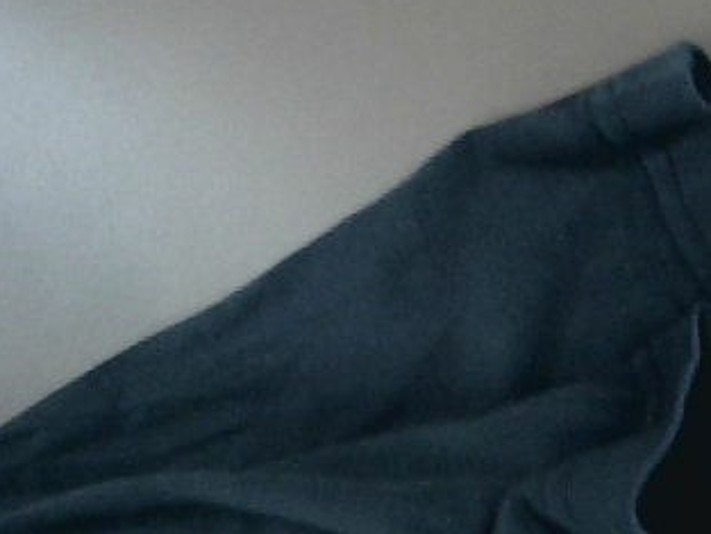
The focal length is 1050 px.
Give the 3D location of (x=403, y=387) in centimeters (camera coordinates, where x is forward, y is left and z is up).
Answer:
(26.7, -1.2, -3.1)

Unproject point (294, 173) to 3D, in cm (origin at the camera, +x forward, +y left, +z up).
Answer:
(29.8, 1.7, 2.6)

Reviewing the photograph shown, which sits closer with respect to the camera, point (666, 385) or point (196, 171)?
point (666, 385)

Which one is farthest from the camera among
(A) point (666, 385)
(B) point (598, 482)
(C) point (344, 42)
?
(C) point (344, 42)

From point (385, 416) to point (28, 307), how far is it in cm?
12.5

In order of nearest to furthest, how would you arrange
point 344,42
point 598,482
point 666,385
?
point 666,385 < point 598,482 < point 344,42

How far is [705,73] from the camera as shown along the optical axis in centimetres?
25.4

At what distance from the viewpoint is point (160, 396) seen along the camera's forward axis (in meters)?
0.29

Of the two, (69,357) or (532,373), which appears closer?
(532,373)

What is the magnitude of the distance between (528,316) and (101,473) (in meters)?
0.13

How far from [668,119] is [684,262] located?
3.5 centimetres

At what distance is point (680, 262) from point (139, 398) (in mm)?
151

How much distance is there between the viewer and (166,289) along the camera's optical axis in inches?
12.00

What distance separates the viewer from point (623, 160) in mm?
260

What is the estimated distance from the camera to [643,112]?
256 mm

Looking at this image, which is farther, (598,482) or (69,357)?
(69,357)

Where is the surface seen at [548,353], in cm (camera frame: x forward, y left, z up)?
(25.3, -4.7, -2.1)

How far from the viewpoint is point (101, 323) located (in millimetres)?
312

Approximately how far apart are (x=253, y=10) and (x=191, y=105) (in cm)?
3.4

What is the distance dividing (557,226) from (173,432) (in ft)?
0.39

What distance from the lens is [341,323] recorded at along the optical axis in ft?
0.91

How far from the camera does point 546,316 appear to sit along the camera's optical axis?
25.6 centimetres

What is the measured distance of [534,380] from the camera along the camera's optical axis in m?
0.25
